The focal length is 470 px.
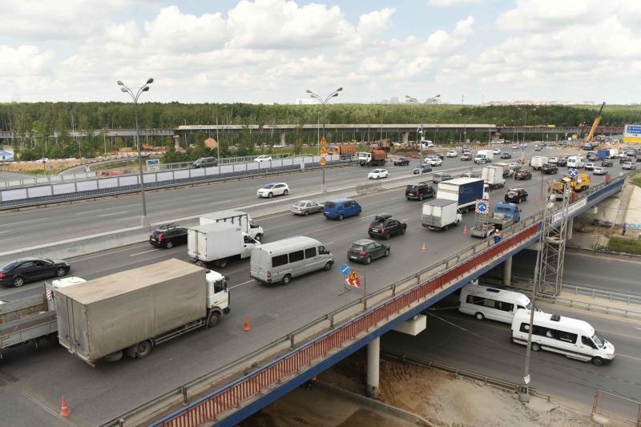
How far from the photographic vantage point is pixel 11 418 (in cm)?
1293

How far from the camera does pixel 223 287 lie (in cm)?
1922

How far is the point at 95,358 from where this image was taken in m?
14.9

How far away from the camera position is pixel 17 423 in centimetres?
1271

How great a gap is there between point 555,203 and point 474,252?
26.0m

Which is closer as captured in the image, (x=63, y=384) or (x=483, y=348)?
(x=63, y=384)

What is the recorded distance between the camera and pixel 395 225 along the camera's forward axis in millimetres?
33625

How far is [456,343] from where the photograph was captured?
28.1 meters

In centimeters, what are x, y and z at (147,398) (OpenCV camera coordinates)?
(-502, 536, 1373)

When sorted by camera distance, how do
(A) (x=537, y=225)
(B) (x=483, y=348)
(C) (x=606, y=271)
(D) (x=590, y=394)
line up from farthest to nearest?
(C) (x=606, y=271), (A) (x=537, y=225), (B) (x=483, y=348), (D) (x=590, y=394)

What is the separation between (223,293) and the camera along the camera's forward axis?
1920 centimetres

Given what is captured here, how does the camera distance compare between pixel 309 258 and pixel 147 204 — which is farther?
pixel 147 204

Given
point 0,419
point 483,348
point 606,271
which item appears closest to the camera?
point 0,419

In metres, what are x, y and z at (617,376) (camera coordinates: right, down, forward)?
(15.23, 8.38, 24.33)

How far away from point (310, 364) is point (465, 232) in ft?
74.8

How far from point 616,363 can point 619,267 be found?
26557 mm

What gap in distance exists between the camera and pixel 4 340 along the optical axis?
51.4 feet

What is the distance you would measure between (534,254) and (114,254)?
42.4 meters

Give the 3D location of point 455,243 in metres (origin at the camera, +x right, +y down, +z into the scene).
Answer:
(9.19, 2.02, 32.28)

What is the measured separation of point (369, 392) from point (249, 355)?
895 cm

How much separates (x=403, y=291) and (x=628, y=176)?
68.4 m

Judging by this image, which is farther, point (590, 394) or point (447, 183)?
point (447, 183)

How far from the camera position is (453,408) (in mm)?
21844
